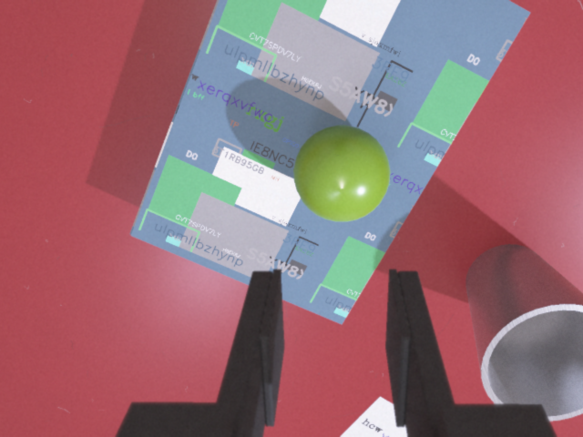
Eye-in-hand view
the ball seen at (342, 173)/the cup seen at (543, 345) farther from lens: The cup
line length the ball seen at (342, 173) to the book seen at (299, 92): 0.052 m
the book seen at (299, 92) distance to camera: 0.244 m
the spot at pixel (265, 248) camera distance: 0.279 m
lens-to-spot at pixel (480, 62) distance: 0.232 m
